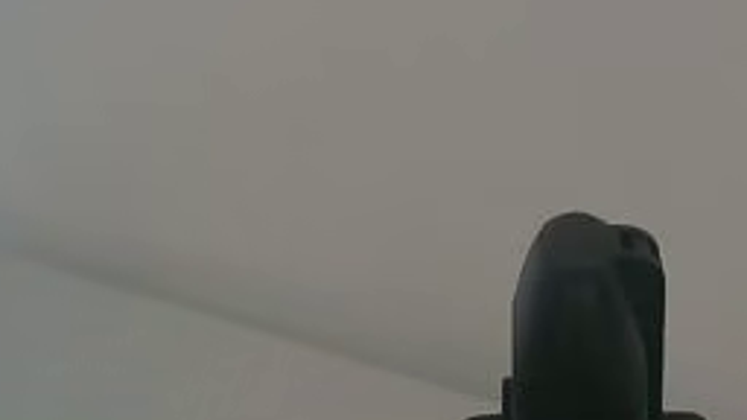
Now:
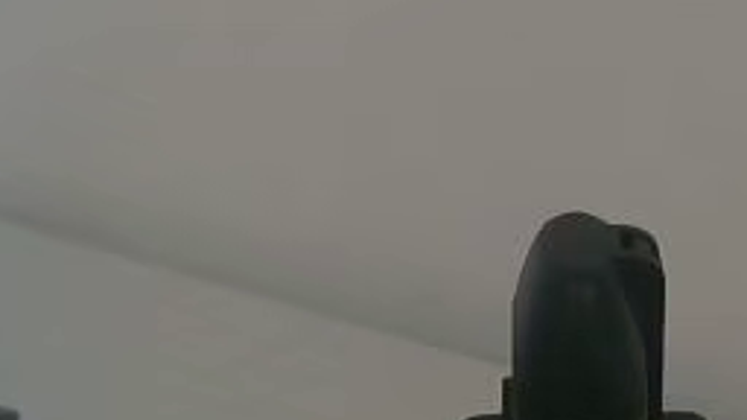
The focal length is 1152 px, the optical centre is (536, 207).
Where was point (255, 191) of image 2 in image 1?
[300, 243]
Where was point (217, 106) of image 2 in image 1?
[265, 163]
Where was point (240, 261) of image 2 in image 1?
[284, 308]
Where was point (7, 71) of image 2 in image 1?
[63, 125]
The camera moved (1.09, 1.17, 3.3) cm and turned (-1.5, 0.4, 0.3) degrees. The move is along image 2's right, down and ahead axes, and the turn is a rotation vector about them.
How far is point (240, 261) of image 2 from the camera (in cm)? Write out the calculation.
Match in image 1: (284, 308)
Lens distortion: small
With the camera's turn undone = (284, 308) rotated by (1.5, -0.4, -0.3) degrees = (277, 279)
Disparity in x = 277 - 240 = 37 px
Pixels from centre = 277 - 536 = -259 px
Depth = (focal length * move right - pixels from centre * move ahead) / disparity = (1152 * 1.09 - (-259) * 3.3) / 37 = (1255.68 - (-854.7)) / 37 = 2110.38 / 37 = 57.0 cm
